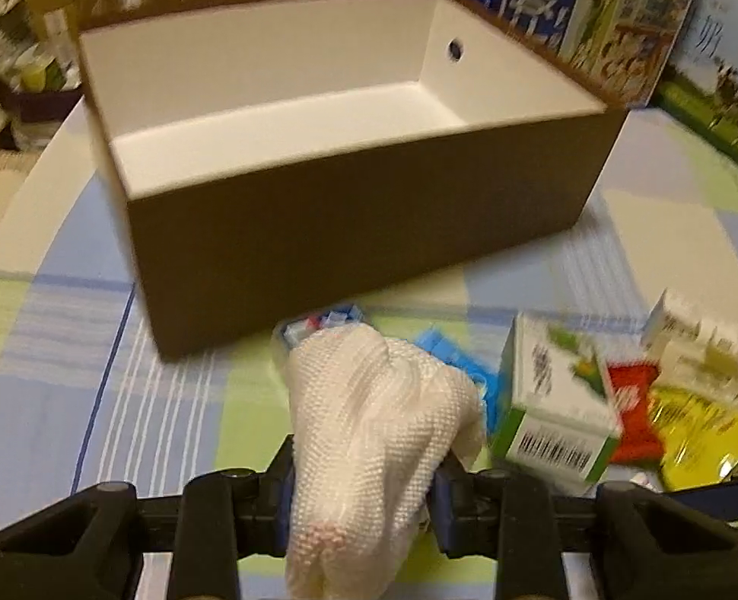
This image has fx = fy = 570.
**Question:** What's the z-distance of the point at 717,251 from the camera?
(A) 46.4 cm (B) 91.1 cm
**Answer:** A

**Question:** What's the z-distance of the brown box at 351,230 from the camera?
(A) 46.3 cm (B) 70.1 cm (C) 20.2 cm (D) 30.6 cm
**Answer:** D

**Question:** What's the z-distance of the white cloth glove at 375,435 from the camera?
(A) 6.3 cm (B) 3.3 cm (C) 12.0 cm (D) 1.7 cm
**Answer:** C

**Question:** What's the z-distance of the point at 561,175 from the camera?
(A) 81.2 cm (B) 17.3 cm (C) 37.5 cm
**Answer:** C

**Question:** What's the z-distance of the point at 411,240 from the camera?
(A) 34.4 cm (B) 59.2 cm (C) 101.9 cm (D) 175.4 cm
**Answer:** A

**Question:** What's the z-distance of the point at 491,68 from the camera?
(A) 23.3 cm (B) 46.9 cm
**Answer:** B

